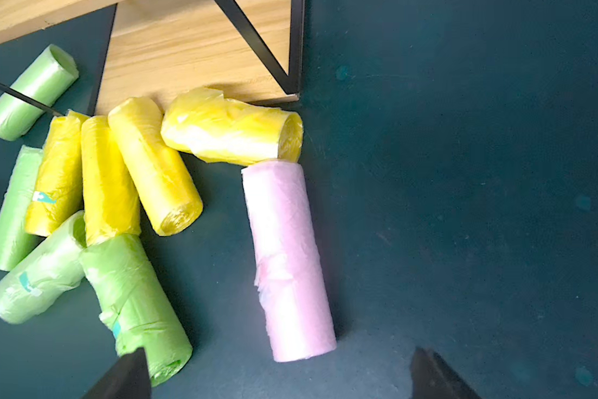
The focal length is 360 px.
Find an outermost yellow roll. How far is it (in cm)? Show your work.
Pixel: (172, 202)
Edge pixels: (125, 100), (183, 228)
Size in the image = √((183 − 125)² + (228 − 100)²) = 141 px
Physical size ≈ 14.3 cm
Distance = focal length × physical size / size in the image = 360 × 14.3 / 141 = 36.5 cm
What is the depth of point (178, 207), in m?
0.342
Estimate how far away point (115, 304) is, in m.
0.320
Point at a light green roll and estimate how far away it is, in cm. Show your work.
Pixel: (139, 317)
Edge pixels: (101, 242), (168, 379)
Size in the image = √((168 − 101)² + (379 − 242)²) = 153 px
Physical size ≈ 13.1 cm
Distance = focal length × physical size / size in the image = 360 × 13.1 / 153 = 30.8 cm
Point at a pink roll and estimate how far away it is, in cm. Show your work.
Pixel: (291, 286)
Edge pixels: (256, 265), (317, 253)
Size in the image = √((317 − 256)² + (265 − 253)²) = 62 px
Physical size ≈ 4.8 cm
Distance = focal length × physical size / size in the image = 360 × 4.8 / 62 = 27.9 cm
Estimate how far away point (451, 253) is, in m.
0.272
